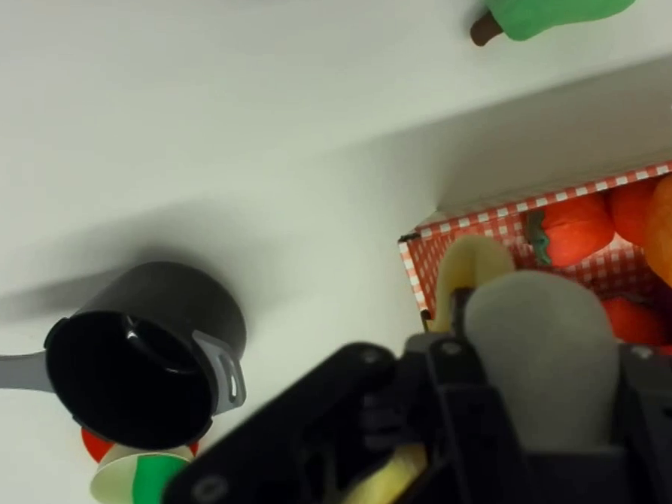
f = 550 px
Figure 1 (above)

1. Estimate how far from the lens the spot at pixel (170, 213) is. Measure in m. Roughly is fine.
0.42 meters
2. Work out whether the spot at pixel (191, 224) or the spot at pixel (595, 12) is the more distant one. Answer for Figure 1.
the spot at pixel (191, 224)
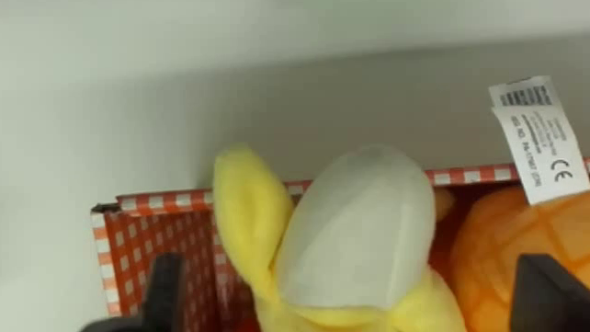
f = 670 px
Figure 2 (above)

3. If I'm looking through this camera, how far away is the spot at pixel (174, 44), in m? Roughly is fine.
0.34 meters
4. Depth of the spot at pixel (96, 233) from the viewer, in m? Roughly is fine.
0.26 meters
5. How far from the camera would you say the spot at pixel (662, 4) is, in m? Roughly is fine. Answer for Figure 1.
0.34 meters
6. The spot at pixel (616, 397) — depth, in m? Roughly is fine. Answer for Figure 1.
0.10 meters
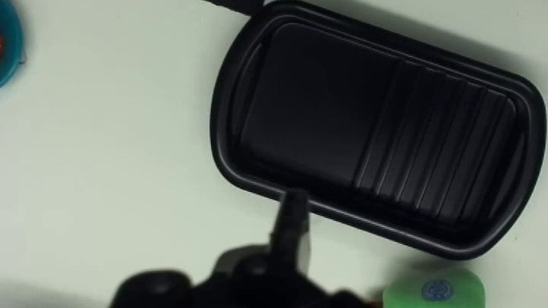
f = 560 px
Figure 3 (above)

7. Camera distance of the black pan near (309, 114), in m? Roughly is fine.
0.46 meters
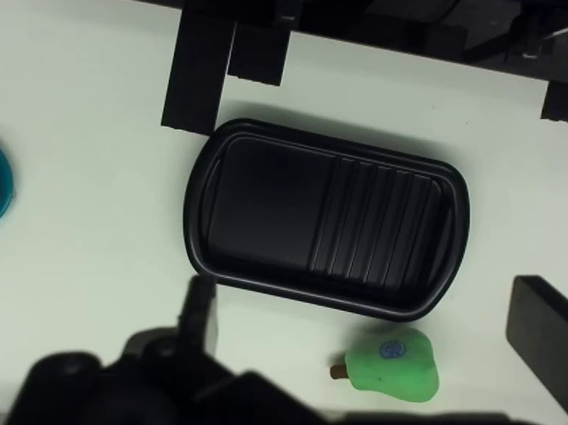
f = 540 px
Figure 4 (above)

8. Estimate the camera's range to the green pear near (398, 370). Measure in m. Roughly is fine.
0.49 meters
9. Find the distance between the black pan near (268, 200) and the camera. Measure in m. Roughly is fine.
0.53 meters
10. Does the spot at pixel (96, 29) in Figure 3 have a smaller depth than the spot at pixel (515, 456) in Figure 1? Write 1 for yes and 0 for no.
0
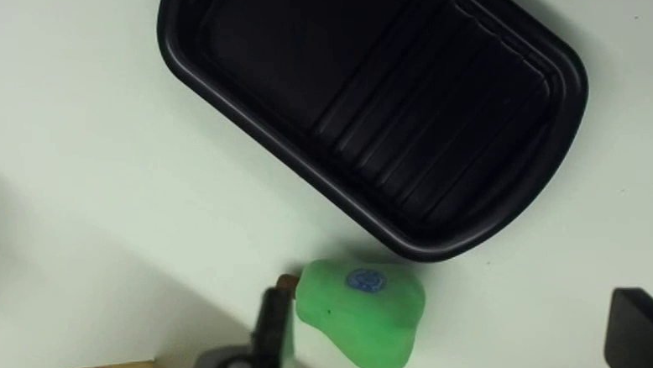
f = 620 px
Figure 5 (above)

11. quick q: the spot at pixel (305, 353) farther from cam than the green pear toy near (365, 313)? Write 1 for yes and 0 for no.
1
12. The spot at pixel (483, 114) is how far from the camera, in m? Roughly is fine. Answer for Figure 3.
0.44 meters
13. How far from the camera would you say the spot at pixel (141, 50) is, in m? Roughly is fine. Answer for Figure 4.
0.50 meters
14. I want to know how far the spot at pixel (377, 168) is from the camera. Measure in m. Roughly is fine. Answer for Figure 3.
0.46 meters
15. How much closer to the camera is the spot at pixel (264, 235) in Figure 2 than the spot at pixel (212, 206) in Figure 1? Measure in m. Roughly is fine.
0.19 meters
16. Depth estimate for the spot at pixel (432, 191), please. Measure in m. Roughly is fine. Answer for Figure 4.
0.53 meters
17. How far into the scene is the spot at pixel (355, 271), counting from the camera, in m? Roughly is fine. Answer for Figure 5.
0.38 meters
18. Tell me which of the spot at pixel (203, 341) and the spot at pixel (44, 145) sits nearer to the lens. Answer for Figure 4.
the spot at pixel (203, 341)
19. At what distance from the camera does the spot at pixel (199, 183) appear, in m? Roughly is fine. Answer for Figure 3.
0.49 meters
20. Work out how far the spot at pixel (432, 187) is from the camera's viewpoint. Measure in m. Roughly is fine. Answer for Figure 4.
0.53 meters
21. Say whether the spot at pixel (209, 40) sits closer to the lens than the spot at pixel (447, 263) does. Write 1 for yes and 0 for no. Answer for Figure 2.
0
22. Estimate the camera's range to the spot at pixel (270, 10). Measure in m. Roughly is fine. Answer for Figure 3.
0.44 meters
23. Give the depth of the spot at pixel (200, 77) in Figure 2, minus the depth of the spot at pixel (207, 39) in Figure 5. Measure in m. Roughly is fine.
-0.07 meters
